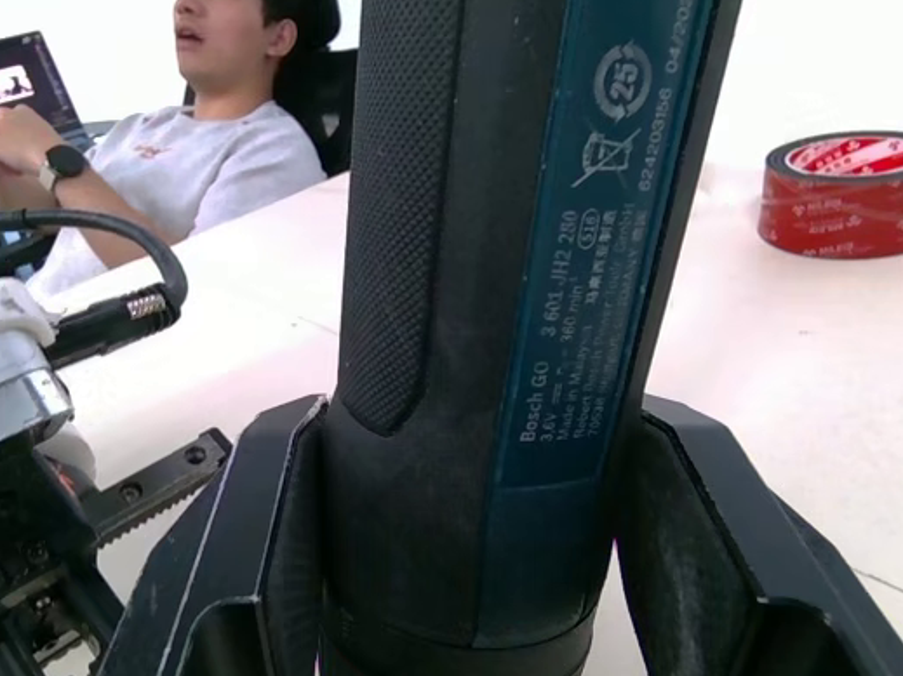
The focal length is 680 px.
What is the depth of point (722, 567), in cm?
6.2
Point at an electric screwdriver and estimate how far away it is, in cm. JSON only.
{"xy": [528, 112], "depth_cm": 5.8}
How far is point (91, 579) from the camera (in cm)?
15.0
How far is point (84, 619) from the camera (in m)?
0.148
